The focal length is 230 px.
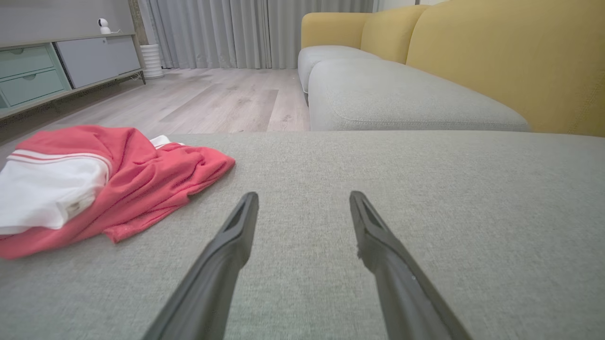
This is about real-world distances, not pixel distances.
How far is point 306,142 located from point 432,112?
0.418 meters

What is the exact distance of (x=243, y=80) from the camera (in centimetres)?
257.7

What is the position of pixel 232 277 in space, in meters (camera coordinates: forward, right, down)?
(0.074, -0.023, 0.031)

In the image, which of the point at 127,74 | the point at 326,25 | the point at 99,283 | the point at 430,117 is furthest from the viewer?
the point at 326,25

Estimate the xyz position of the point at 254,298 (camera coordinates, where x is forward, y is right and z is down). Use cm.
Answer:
(15.0, -3.2, 7.7)

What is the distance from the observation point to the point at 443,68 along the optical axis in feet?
3.491

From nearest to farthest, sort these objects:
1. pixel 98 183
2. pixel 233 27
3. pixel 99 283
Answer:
1. pixel 99 283
2. pixel 98 183
3. pixel 233 27

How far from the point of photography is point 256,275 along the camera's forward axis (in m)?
0.162

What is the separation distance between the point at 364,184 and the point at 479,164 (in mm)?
158

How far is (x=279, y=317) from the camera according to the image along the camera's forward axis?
0.140 meters

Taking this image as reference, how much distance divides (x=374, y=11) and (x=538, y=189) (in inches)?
142.31

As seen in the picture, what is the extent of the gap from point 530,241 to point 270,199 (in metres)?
0.225

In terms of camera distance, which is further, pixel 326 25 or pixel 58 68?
pixel 326 25

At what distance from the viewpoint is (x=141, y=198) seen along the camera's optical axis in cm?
20.3

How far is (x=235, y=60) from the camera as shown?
130.11 inches

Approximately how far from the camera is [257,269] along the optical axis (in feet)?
0.543

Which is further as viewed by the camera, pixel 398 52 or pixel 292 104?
pixel 292 104

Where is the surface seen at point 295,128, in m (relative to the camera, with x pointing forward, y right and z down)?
(1.383, -0.046, -0.316)

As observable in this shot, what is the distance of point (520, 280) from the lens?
0.511 feet

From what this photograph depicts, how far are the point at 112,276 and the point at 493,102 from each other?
90.2 cm

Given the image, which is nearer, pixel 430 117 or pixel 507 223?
pixel 507 223

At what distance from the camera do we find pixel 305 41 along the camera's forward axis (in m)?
2.561

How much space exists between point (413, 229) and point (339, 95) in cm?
60.5
